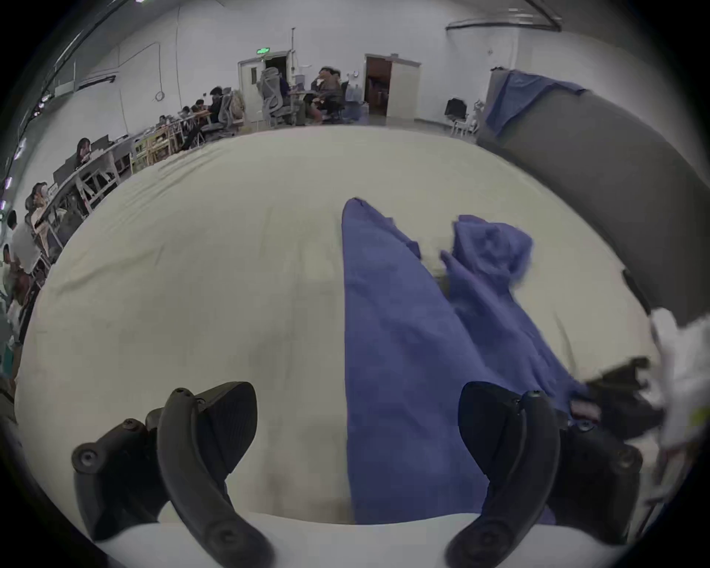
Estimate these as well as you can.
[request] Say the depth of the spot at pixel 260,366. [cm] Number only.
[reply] 13.7
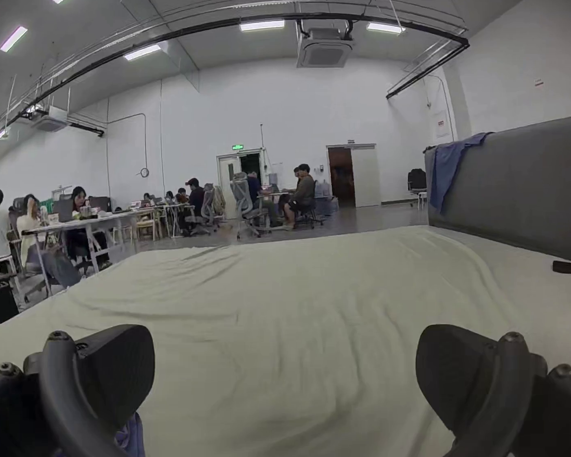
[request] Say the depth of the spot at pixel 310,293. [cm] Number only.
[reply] 67.9
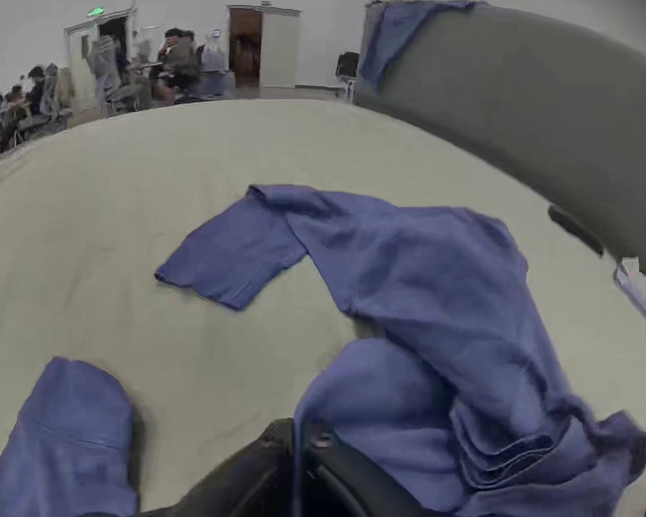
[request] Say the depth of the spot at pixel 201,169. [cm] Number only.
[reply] 39.2
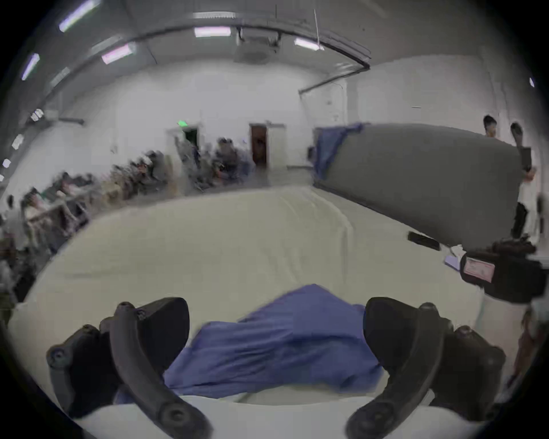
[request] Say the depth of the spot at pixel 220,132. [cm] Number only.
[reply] 593.2
